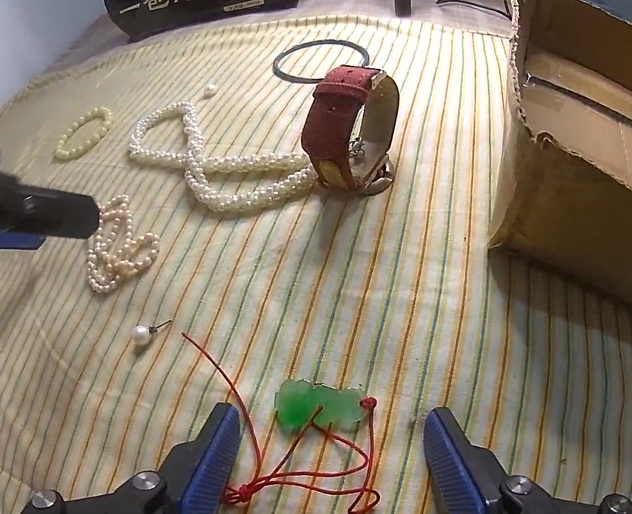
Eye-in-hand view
Guess how far the open cardboard box near (623,220) is from the lens. In cm, please.
approximately 8.3 cm
I need the actual distance from the green jade pendant near (316,400) to the open cardboard box near (623,220), not the on-screen one. In cm, please.
approximately 11.8 cm
Give me the range from the camera to the green jade pendant near (316,400). In cm, please.
approximately 11.8 cm
please estimate depth for the spot at pixel (201,19)
In cm, please.
approximately 36.5 cm
Give an estimate of the distance between the spot at pixel (378,125) and the watch near (342,131). In cm, please.
approximately 4.8 cm
Checking: how far is the spot at pixel (465,214) from the spot at pixel (522,208) in cm?
approximately 4.5 cm
Give me the direct distance from the spot at pixel (368,449) to the spot at pixel (260,172). In cm, please.
approximately 13.9 cm
